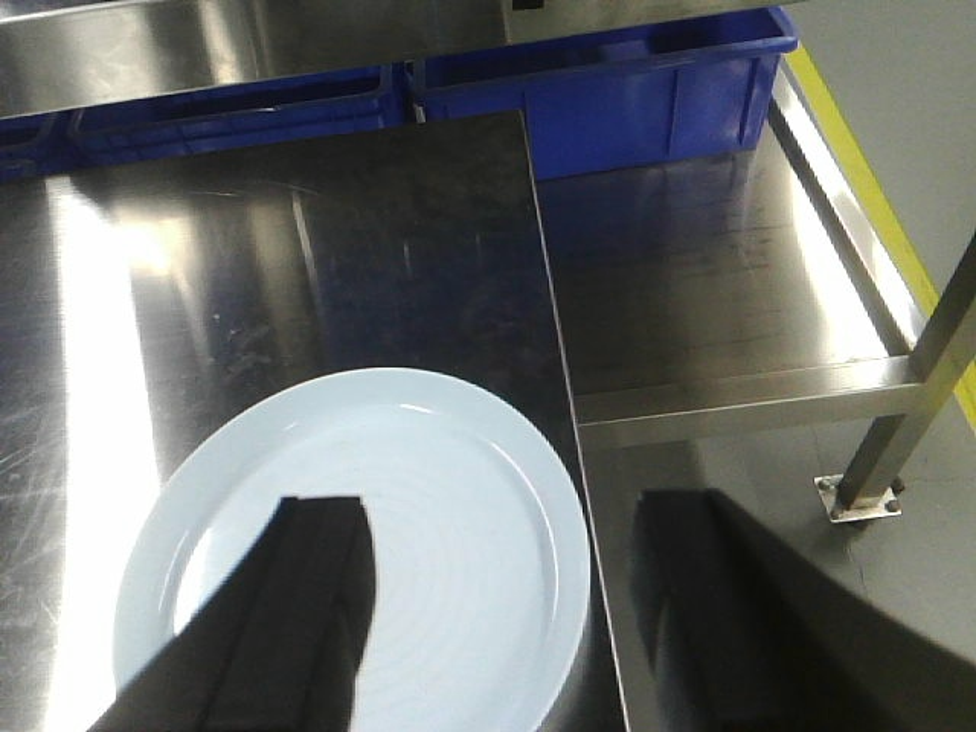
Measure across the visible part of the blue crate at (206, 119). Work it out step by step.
True size: about 40.7 cm
Edges: (72, 138), (406, 93)
Size in pixels = sqrt((406 - 72)^2 + (138 - 93)^2) = 337 px
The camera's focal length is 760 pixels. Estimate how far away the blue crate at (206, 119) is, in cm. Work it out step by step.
Distance = focal length * true size / size in pixels = 760 * 40.7 / 337 = 91.8 cm
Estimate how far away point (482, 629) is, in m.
0.284
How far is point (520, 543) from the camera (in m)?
0.303
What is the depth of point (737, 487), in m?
1.147
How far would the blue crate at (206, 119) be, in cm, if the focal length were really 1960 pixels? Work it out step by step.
Distance = focal length * true size / size in pixels = 1960 * 40.7 / 337 = 236.7 cm
